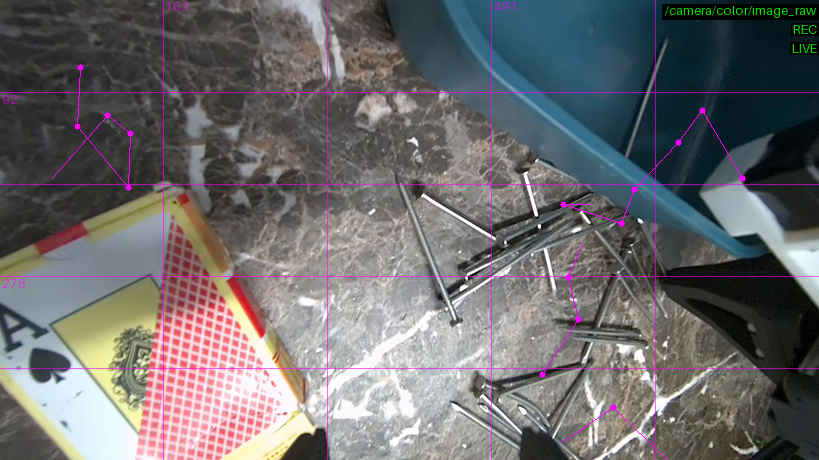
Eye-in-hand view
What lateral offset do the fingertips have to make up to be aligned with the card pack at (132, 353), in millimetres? Left by 96 mm.
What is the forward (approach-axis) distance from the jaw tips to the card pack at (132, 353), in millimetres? 32 mm.
